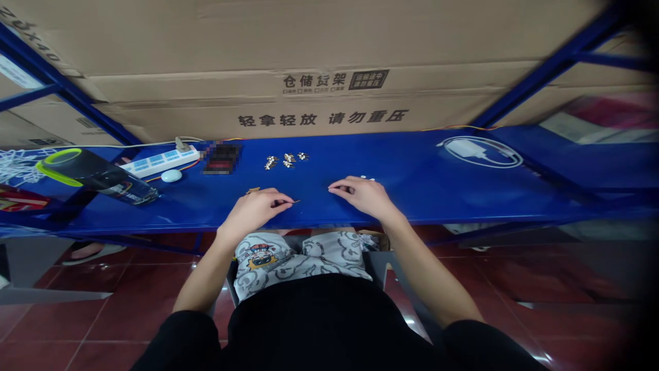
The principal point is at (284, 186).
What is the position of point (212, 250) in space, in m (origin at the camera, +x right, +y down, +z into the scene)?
(-0.124, 0.147, 0.281)

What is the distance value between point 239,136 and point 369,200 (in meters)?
0.462

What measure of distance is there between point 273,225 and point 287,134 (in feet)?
1.326

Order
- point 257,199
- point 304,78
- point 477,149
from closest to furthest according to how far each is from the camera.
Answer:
1. point 257,199
2. point 304,78
3. point 477,149

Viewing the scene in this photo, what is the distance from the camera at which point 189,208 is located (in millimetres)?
478

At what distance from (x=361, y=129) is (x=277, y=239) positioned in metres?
0.564

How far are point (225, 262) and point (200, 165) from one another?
0.347 m

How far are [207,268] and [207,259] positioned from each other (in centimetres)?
1.8

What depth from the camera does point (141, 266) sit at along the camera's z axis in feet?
3.341

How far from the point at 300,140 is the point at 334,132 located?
0.115 m

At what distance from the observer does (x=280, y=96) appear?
15.93 inches

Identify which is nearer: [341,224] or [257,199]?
[257,199]

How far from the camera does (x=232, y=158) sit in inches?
19.39

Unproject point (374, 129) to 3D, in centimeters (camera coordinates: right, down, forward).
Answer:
(29.2, -24.5, 53.0)

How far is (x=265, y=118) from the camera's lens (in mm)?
475

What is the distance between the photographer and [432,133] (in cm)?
52.6

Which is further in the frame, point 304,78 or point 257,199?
point 304,78

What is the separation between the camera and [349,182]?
0.343 meters

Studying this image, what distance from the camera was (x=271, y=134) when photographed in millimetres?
536

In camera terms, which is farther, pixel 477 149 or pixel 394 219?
pixel 477 149

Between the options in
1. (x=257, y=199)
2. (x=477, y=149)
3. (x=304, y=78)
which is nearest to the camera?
(x=257, y=199)

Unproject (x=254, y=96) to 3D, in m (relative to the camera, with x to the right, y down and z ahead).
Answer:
(-0.074, -0.293, 0.405)

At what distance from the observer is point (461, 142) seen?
0.453 metres
